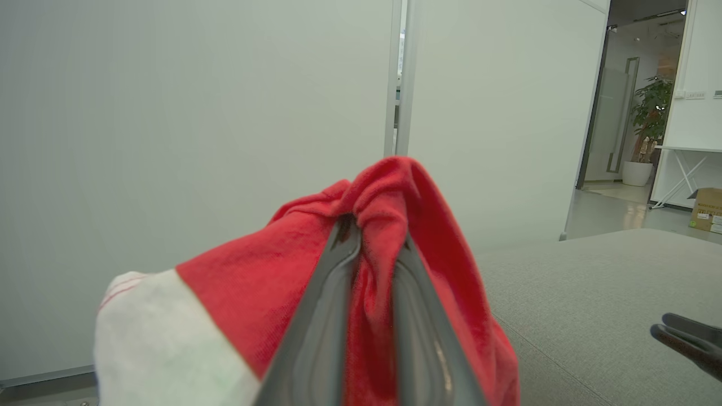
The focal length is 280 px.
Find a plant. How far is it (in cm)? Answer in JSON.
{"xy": [648, 123], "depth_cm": 403.6}
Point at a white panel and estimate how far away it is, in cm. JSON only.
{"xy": [203, 173], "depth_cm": 64.0}
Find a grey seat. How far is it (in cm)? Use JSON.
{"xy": [591, 299], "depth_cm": 50.8}
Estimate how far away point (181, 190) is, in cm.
62.9
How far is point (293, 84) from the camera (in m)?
0.68
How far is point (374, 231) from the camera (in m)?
0.08
